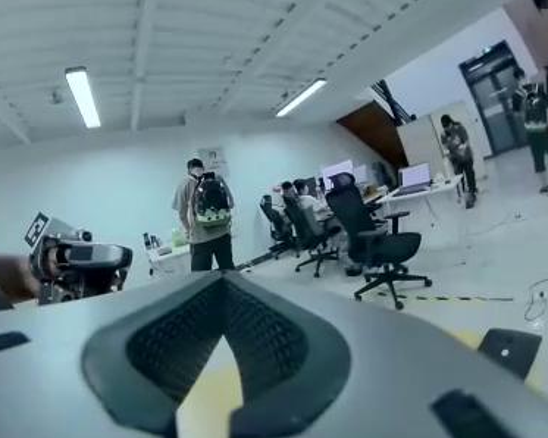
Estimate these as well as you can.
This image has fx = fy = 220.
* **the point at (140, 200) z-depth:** 10.0 feet
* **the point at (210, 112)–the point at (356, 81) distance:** 9.3 feet
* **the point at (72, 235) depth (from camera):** 0.8 feet
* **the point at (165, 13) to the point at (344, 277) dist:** 11.0 feet
